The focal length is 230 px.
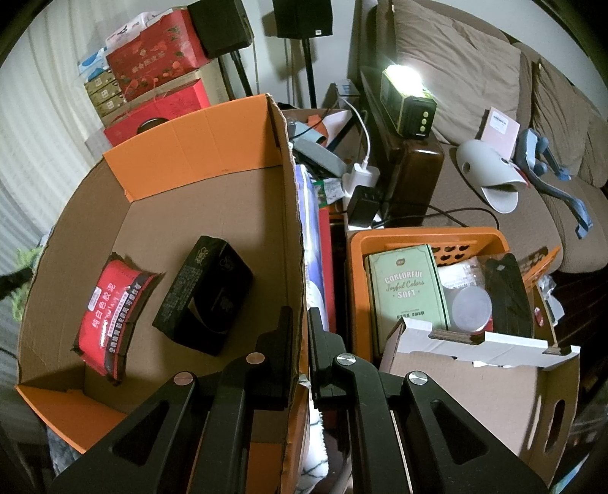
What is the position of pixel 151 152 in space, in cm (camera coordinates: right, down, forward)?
(-18.0, -12.4, 22.8)

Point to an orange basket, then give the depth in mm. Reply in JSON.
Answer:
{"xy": [425, 237], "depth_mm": 270}

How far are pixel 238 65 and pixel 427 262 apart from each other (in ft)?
2.66

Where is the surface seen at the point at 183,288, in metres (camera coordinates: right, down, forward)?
(-0.072, 0.022, 0.133)

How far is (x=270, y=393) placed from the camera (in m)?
0.07

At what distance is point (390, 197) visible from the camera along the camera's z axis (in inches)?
14.97

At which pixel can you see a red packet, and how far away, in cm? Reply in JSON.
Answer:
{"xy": [110, 315], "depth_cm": 14.4}

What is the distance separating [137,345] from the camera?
0.547ft

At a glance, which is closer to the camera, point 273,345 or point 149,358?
point 273,345

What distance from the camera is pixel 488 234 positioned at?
0.25m

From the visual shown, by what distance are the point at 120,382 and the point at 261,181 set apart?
261mm

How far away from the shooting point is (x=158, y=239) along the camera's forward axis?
23.2 cm

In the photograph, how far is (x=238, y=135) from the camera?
233 millimetres

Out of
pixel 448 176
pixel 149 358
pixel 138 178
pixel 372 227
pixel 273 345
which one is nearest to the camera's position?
pixel 273 345

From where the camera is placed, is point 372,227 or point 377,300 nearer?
point 377,300

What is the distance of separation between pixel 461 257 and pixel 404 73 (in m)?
0.33

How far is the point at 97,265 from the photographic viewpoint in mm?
207

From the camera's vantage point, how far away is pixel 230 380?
0.07 metres

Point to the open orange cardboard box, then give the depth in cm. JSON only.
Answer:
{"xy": [213, 125], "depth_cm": 21.9}

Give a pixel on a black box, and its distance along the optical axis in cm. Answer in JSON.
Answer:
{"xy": [205, 296], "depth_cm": 14.0}

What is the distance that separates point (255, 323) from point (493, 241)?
1.117ft
